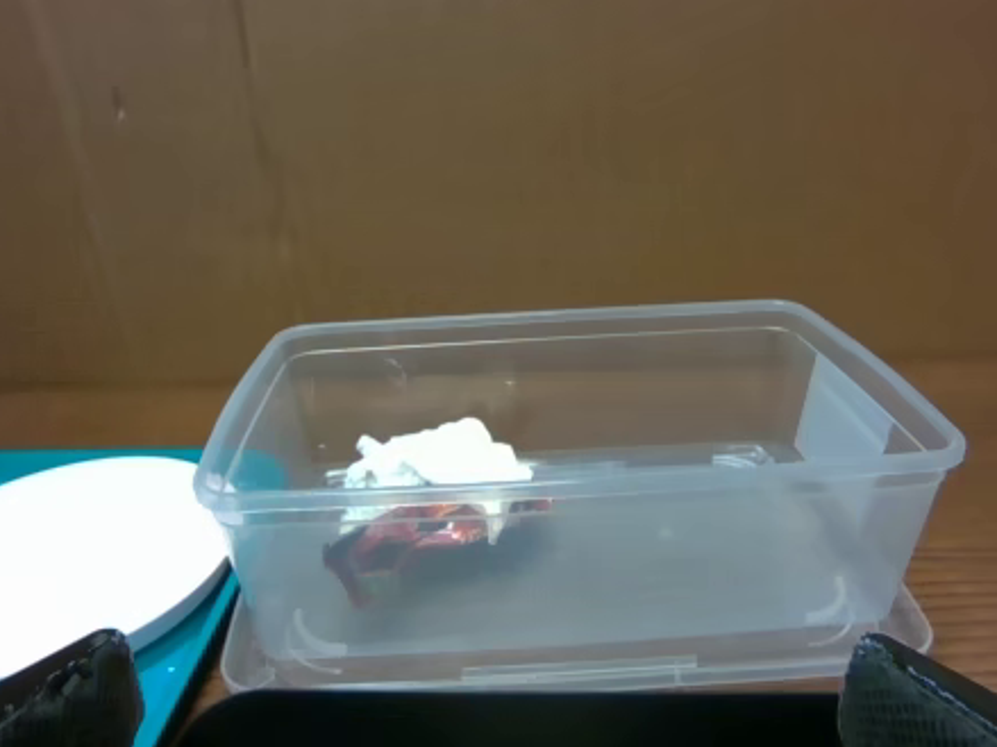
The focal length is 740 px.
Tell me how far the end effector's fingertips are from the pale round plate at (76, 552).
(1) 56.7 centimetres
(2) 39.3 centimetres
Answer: 2
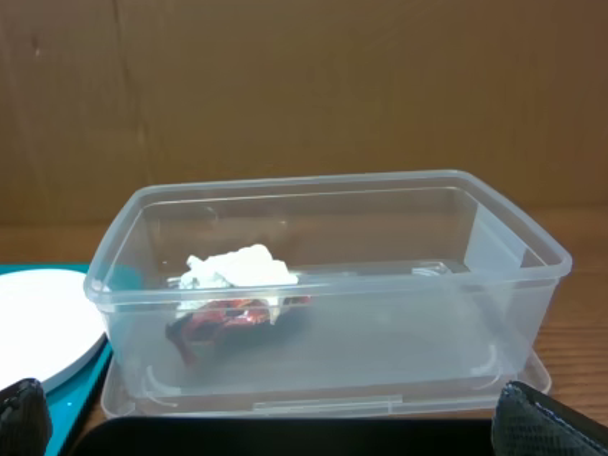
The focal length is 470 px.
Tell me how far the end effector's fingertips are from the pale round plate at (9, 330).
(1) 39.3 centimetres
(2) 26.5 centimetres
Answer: 1
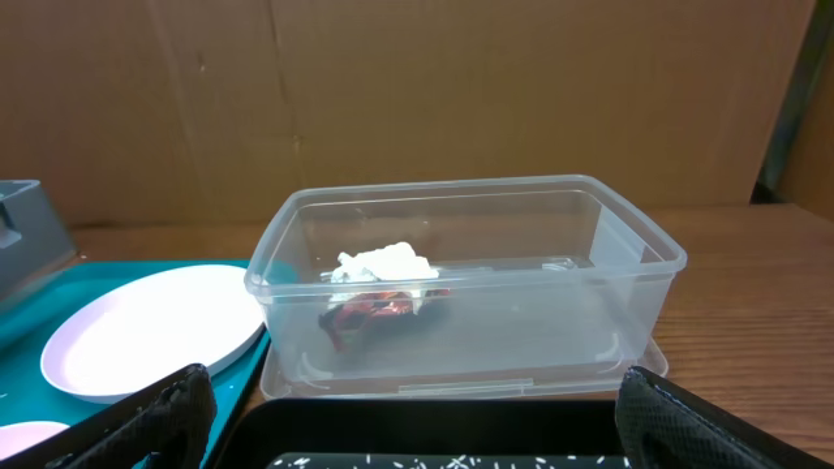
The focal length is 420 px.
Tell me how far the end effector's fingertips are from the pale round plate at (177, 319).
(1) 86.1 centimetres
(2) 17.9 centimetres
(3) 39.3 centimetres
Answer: 3
